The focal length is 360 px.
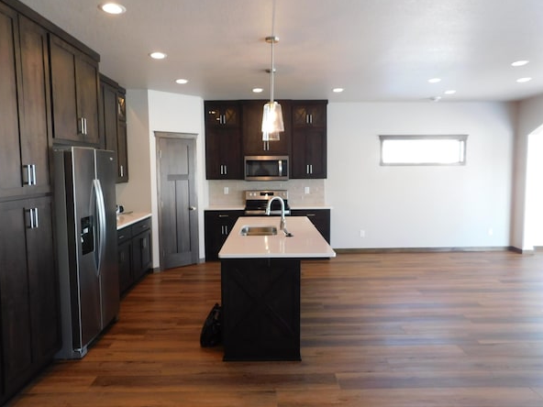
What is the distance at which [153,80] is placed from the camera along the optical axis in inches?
176

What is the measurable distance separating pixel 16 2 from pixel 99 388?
2586mm

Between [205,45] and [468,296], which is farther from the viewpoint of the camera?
[468,296]

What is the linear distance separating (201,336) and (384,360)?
149 cm

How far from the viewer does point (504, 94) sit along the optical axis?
221 inches

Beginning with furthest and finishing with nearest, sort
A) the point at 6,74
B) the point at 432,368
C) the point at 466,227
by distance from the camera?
the point at 466,227 > the point at 432,368 > the point at 6,74

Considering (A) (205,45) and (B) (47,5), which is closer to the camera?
(B) (47,5)

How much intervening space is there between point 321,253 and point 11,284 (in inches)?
77.9

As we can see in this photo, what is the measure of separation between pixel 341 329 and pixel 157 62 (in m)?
3.22

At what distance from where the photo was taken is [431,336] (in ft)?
10.4

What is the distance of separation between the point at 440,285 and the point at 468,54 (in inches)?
107

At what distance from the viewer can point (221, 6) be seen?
2.47 m

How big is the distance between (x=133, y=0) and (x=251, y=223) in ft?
7.79

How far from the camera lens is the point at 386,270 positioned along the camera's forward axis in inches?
207

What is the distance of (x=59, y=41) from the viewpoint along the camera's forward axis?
2806 millimetres

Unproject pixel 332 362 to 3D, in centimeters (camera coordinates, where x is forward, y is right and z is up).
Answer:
(276, 46, -121)

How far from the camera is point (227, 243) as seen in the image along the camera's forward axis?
2.96 m

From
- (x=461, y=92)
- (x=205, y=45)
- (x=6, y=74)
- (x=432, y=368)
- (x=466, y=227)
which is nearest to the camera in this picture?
(x=6, y=74)

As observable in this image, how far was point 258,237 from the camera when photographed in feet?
10.6

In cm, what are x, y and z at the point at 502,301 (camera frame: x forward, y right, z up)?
(400, 255, -108)

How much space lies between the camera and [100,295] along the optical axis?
3.12 m

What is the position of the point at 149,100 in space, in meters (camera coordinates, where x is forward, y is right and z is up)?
(5.00, -1.68, 1.43)

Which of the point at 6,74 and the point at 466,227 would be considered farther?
the point at 466,227
